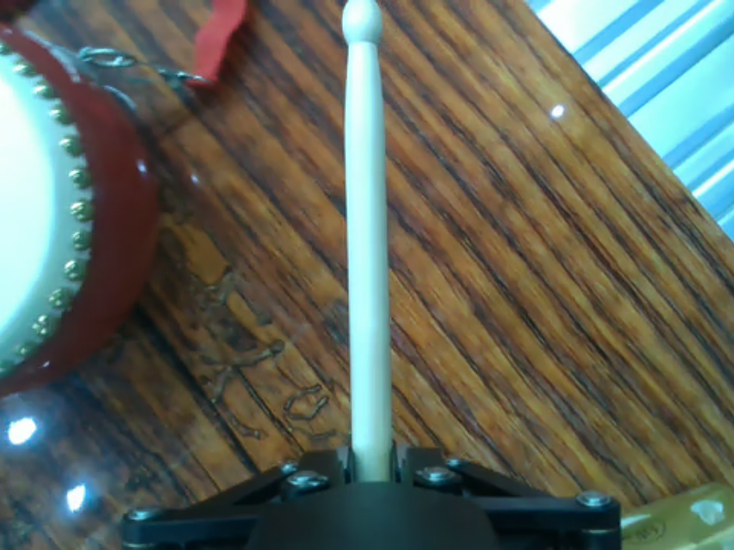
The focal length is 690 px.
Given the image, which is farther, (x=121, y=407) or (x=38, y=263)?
(x=121, y=407)

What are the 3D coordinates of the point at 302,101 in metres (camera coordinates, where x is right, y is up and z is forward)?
(-0.037, 0.099, 0.394)

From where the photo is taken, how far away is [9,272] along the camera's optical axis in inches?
11.17

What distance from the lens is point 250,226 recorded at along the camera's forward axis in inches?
15.66

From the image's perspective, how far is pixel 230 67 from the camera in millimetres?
392

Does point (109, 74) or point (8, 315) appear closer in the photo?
point (8, 315)

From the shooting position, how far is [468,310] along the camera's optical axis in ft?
1.31

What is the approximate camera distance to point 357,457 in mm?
160

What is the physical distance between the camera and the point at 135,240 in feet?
1.09

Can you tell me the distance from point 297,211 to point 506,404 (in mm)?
166

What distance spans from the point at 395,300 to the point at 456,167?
85mm

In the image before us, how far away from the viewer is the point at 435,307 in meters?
0.40

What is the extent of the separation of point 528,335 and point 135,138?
0.24 m

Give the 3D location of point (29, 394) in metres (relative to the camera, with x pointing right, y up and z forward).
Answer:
(-0.192, -0.068, 0.402)

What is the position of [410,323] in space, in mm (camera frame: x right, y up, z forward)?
(25, -28, 401)

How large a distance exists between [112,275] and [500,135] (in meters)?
0.22

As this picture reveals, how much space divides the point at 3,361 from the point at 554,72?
1.037 feet

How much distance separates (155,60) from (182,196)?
0.08 metres

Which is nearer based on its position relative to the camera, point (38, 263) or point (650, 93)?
point (38, 263)

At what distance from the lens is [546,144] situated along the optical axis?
39.6 centimetres

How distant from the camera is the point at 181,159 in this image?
1.297 ft
